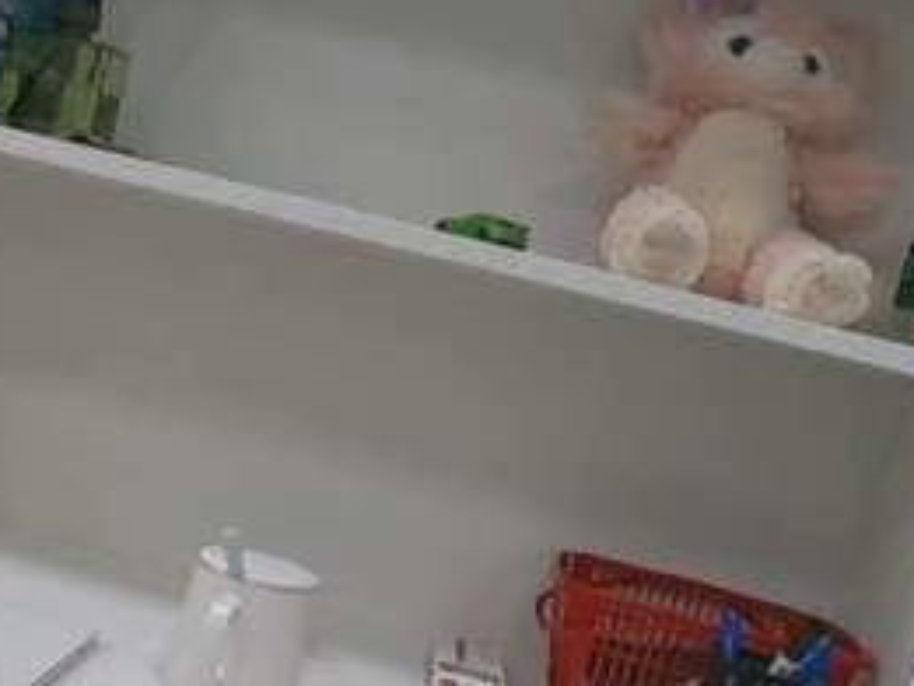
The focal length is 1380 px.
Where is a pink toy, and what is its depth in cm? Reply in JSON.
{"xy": [747, 173], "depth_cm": 104.4}
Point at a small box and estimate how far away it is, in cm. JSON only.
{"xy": [460, 666], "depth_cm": 109.0}
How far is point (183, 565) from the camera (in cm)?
128.3
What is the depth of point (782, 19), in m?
1.053
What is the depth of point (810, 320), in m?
0.984
